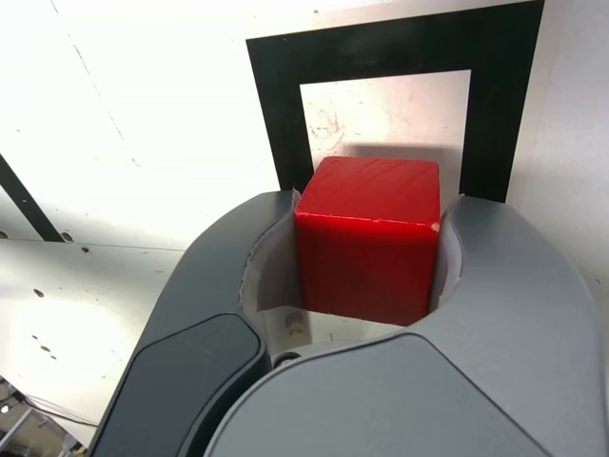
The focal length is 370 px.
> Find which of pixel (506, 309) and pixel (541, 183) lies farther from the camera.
Pixel (541, 183)
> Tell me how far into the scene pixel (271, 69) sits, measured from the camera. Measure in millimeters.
144 mm
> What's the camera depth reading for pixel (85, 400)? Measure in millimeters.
471 mm
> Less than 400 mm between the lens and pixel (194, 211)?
Yep
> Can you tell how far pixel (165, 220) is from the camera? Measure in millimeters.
215 mm
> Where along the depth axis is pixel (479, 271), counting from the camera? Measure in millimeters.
78 mm
